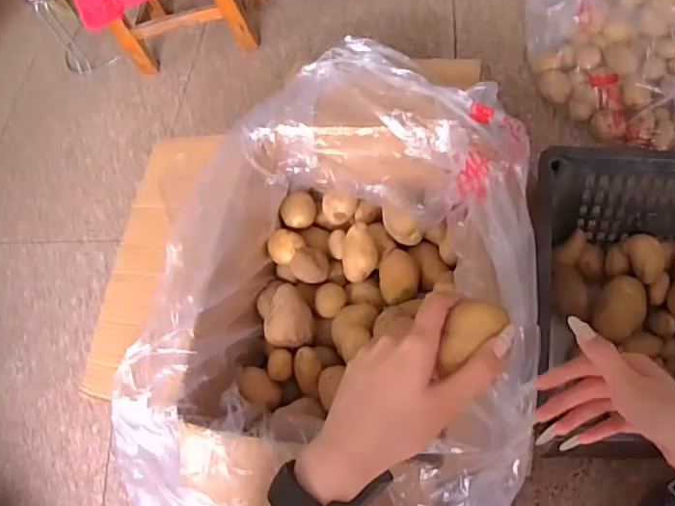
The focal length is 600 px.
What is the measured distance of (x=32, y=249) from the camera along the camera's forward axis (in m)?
1.188

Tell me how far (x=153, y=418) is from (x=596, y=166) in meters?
0.595

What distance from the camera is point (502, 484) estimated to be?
0.516 metres

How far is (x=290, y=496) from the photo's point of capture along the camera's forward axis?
1.054ft

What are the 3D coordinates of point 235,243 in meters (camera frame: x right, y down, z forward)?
(-0.124, -0.011, 0.716)

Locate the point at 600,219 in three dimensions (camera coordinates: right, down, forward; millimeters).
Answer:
(365, -45, 769)

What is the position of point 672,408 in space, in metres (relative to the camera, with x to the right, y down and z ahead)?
(0.207, 0.100, 0.319)

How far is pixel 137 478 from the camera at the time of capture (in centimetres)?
60.6

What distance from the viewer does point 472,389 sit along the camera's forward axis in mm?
344

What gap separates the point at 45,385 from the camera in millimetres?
1033

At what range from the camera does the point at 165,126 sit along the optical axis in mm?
1220

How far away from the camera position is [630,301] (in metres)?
0.735

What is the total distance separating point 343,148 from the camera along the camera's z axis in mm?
753
